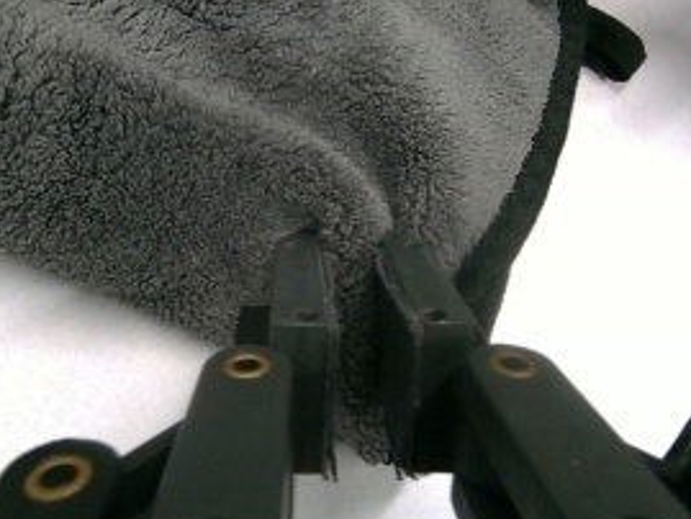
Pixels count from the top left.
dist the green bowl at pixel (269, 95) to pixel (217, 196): green bowl not found
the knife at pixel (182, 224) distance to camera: can't see any knife
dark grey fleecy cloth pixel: (134, 106)
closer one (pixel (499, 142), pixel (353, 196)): pixel (353, 196)
